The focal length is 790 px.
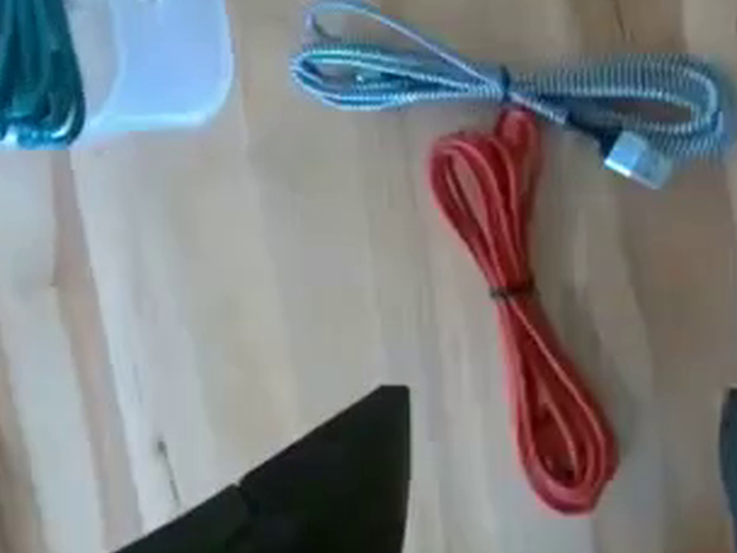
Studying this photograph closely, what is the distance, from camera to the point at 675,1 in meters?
0.274

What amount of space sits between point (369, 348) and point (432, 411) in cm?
3.8

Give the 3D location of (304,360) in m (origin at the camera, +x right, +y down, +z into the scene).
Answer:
(-0.026, 0.036, 0.349)

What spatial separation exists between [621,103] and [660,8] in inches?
1.50

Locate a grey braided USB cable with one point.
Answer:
[522, 86]

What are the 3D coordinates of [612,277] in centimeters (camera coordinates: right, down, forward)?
(9.5, 0.0, 29.5)

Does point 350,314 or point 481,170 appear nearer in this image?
point 481,170

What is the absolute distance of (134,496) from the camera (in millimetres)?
391

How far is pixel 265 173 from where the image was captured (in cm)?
34.3

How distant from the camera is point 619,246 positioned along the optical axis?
0.293m

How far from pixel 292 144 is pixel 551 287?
123 mm

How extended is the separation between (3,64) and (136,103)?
0.296 ft

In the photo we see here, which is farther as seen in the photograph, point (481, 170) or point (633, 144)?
point (481, 170)

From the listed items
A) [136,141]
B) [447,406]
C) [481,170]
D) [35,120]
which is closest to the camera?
[35,120]

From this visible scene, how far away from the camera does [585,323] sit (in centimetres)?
30.2

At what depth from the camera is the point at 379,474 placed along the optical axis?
3.35 inches

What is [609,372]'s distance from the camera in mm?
301

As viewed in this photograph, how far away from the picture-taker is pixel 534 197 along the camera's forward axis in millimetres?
301
